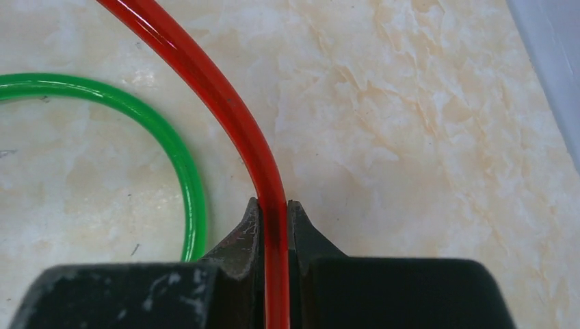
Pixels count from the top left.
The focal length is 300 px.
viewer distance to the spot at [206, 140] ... 191 mm
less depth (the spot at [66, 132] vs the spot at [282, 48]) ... the spot at [66, 132]
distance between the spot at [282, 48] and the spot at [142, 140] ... 113 mm
